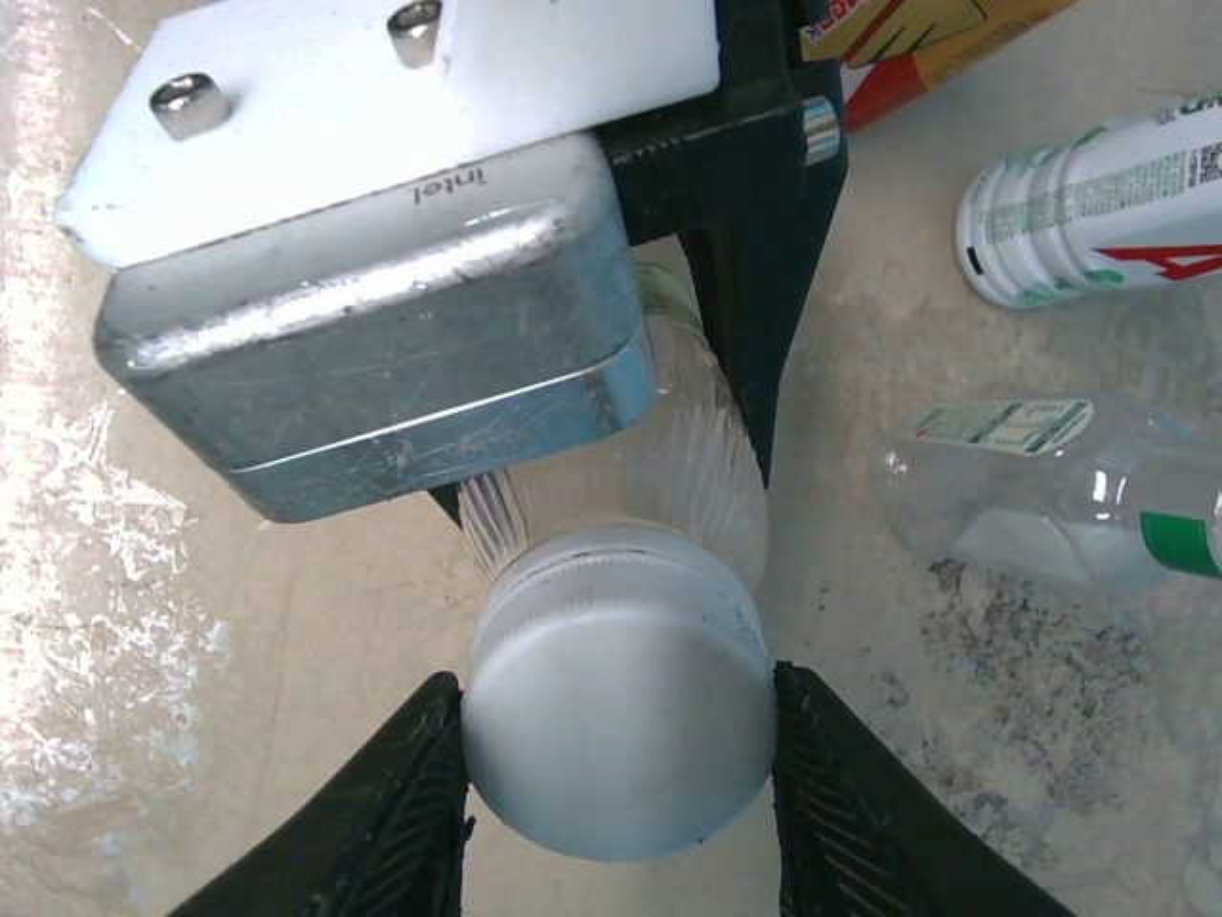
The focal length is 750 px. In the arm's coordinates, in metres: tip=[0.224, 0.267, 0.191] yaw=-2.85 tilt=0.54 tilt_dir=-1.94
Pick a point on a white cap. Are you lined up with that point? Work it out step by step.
White cap: at (621, 705)
Spot straight below the gripper: (622, 709)
Offset right in the image ≈ -0.004 m
Offset up in the image ≈ 0.004 m
Image right, in the arm's axes = (cos(yaw), sin(yaw)) = (cos(-2.85), sin(-2.85)) = (-0.958, -0.287)
Image up, in the arm's axes = (-sin(yaw), cos(yaw)) = (0.287, -0.958)
Move = offset right × image right + offset up × image up = -0.004 × (-0.958, -0.287) + 0.004 × (0.287, -0.958) = (0.005, -0.003) m
Goal = tip + move = (0.224, 0.267) + (0.005, -0.003) = (0.229, 0.264) m
Distance to move = √(0.005² + (-0.003)²) = 0.006 m
Lined up (within 0.02 m)? 0.006 < 0.02, so yes
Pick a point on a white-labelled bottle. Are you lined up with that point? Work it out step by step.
White-labelled bottle: at (1114, 209)
Spot straight below the gripper: (622, 709)
Offset right in the image ≈ 0.221 m
Offset up in the image ≈ 0.105 m
Image right, in the arm's axes = (cos(yaw), sin(yaw)) = (cos(-2.85), sin(-2.85)) = (-0.958, -0.287)
Image up, in the arm's axes = (-sin(yaw), cos(yaw)) = (0.287, -0.958)
Move = offset right × image right + offset up × image up = 0.221 × (-0.958, -0.287) + 0.105 × (0.287, -0.958) = (-0.182, -0.164) m
Goal = tip + move = (0.224, 0.267) + (-0.182, -0.164) = (0.042, 0.103) m
Distance to move = √((-0.182)² + (-0.164)²) = 0.245 m
Lined up (within 0.02 m)? 0.245 ≥ 0.02, so no
